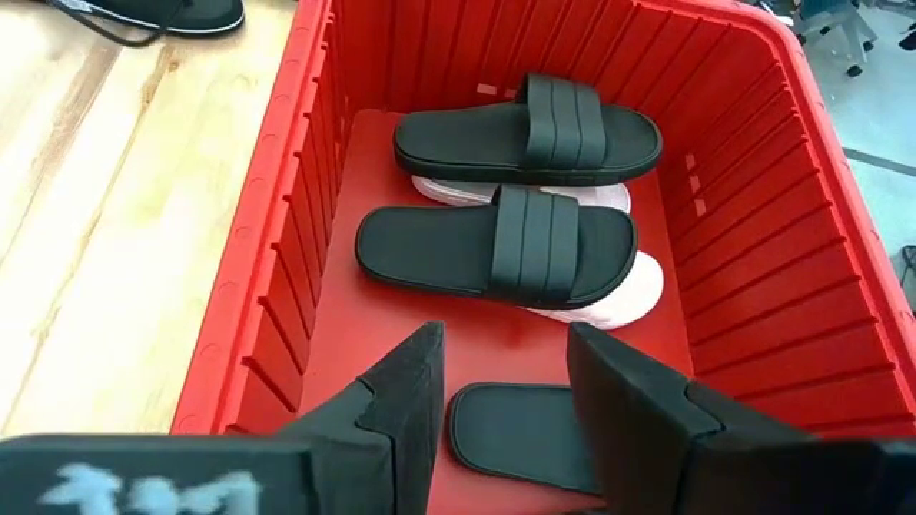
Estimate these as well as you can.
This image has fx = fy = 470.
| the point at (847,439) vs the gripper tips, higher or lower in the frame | lower |
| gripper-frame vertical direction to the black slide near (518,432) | down |
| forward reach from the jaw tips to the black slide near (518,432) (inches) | 9 |
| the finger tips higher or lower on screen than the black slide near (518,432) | higher |
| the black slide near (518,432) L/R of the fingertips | right |
